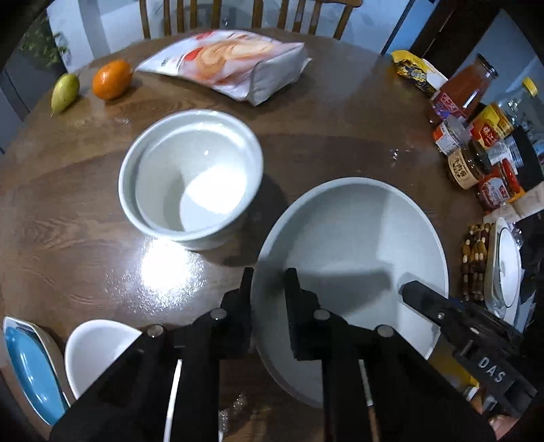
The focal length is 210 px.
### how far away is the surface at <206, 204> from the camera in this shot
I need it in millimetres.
156 millimetres

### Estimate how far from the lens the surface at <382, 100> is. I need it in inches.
10 inches

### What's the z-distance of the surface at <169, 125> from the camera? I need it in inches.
4 inches

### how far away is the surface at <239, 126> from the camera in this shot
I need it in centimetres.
11 centimetres

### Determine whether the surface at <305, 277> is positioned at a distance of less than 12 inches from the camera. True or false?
true

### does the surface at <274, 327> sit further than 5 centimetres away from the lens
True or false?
true

